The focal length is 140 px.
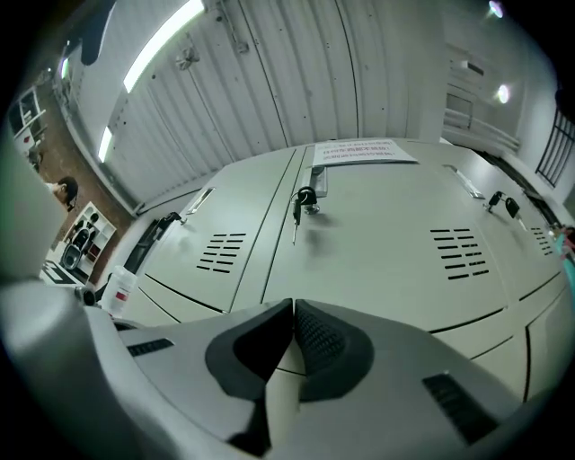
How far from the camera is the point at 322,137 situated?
1.23 metres

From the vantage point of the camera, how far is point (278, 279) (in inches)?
5.21

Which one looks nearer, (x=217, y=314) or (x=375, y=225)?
(x=217, y=314)

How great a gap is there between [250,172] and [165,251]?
0.913 feet

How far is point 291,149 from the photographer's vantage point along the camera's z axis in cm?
38.8

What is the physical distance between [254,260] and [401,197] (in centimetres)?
21.5

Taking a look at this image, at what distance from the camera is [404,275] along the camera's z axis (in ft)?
0.32

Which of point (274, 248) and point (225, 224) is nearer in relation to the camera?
point (274, 248)

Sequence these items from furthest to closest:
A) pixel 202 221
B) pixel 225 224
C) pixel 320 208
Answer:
pixel 202 221 > pixel 225 224 > pixel 320 208

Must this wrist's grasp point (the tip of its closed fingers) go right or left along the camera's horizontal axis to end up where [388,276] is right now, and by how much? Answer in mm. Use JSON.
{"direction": "right", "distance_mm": 97}

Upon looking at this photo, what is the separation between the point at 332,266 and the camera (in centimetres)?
12.6

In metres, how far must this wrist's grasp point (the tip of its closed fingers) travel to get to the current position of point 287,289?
0.02

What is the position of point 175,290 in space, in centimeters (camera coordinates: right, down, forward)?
(-16.5, 8.9, 15.4)

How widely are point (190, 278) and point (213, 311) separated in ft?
0.23

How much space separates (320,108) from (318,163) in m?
1.26

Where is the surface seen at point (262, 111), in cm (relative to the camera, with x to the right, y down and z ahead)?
(-26.3, -119.1, 109.8)

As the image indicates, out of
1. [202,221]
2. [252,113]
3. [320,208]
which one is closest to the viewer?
[320,208]

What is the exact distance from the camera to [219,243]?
0.627ft

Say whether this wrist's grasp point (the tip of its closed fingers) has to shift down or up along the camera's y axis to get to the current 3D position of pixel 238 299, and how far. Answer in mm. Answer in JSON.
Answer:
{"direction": "down", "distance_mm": 20}

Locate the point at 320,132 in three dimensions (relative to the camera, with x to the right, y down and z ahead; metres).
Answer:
(0.320, -0.996, 1.191)

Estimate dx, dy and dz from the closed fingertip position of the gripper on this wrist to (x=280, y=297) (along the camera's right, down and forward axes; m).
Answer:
(-0.001, 0.011, 0.013)

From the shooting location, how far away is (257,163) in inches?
15.18

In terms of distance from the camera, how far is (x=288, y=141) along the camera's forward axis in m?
1.32

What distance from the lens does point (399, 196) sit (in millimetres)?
159

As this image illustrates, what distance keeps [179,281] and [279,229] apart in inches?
6.75

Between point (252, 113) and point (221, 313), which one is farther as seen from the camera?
point (252, 113)

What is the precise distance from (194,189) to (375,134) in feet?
8.03
